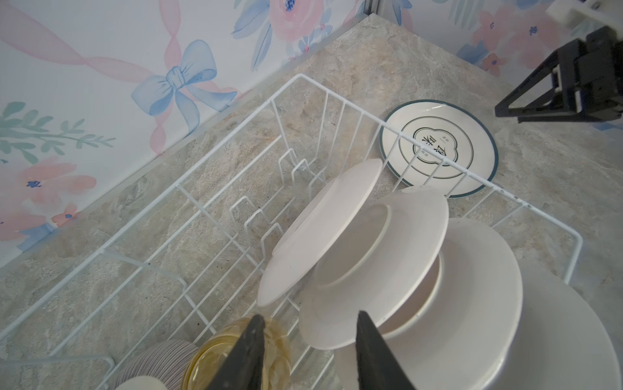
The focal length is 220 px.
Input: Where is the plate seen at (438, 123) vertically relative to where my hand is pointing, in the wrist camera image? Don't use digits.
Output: Up by three centimetres
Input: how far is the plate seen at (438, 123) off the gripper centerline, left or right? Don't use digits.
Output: Right by twenty-three centimetres
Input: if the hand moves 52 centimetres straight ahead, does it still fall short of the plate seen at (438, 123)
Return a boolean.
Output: False
